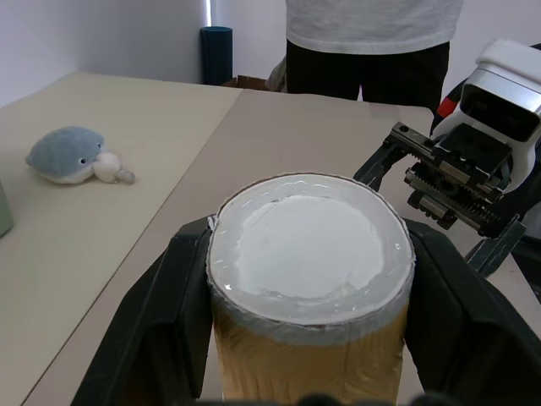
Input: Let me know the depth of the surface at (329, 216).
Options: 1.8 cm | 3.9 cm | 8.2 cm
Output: 8.2 cm
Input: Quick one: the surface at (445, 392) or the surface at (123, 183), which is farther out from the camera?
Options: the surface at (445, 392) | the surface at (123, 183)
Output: the surface at (123, 183)
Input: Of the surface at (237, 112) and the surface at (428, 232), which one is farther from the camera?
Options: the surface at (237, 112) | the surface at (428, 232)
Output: the surface at (237, 112)
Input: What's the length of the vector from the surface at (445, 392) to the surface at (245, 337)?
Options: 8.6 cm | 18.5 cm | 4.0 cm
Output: 4.0 cm
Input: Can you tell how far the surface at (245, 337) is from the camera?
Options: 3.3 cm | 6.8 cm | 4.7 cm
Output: 6.8 cm
